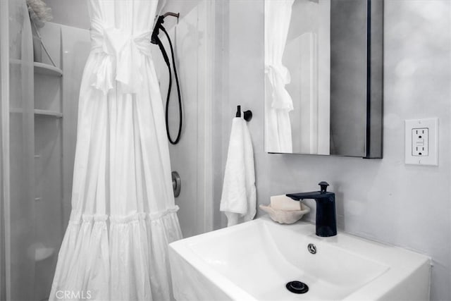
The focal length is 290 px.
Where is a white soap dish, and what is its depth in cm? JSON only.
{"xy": [286, 213], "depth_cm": 90.0}
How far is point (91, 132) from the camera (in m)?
1.04
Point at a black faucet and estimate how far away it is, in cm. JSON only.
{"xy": [322, 209], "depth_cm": 79.9}
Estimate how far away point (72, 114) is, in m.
1.21
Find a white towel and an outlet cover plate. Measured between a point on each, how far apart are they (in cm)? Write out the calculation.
White towel: pixel (239, 176), depth ≈ 106.8 cm
Outlet cover plate: pixel (428, 142), depth ≈ 68.0 cm
Difference across the image ≈ 44.0 cm
Depth difference = 106.8 - 68.0 = 38.8 cm
Straight-line distance = √(difference across the image² + depth difference²) = √(44.0² + 38.8²) = 58.7 cm
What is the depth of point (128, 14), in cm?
107.0
